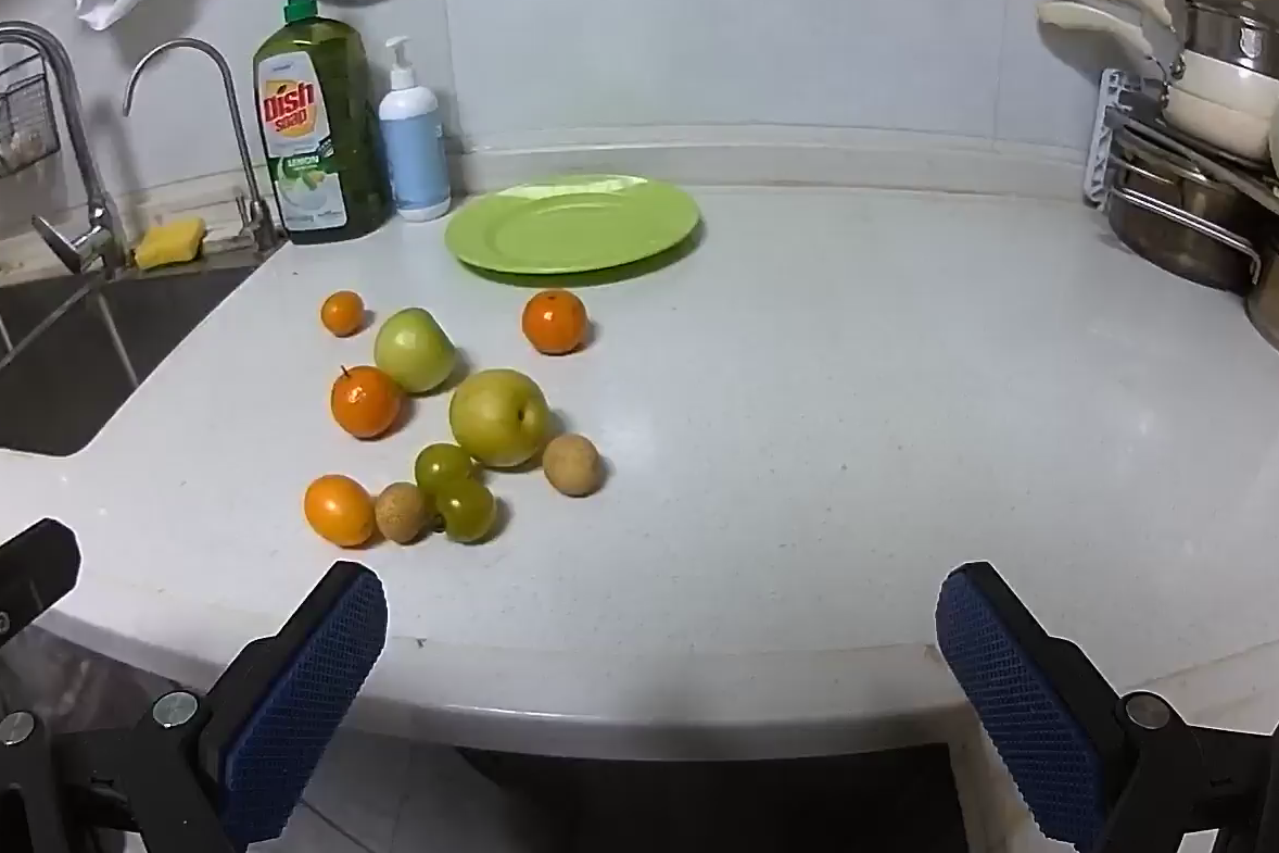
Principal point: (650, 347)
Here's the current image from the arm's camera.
What are the coordinates, in cm, of the green apple in a camera-centered frame with axes x right, y down, z forward?

-14.2, -0.9, 37.0

I need the 3D location of the yellow-green pear in the camera's coordinate frame (x right, y down, z forward). What is it in cm?

-7.7, 2.5, 31.2

